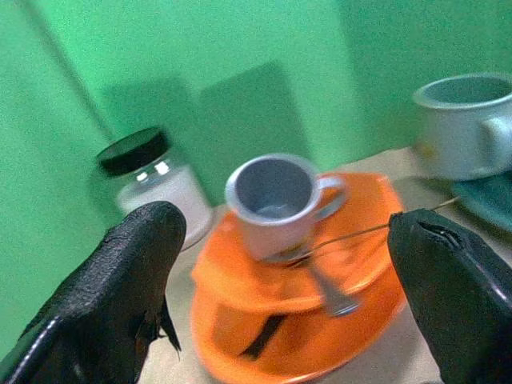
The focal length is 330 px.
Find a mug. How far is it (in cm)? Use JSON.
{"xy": [274, 191], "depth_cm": 33.3}
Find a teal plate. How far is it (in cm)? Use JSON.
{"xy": [486, 196], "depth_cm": 29.2}
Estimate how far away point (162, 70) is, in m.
0.423
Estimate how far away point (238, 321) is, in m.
0.290
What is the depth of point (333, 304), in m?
0.197
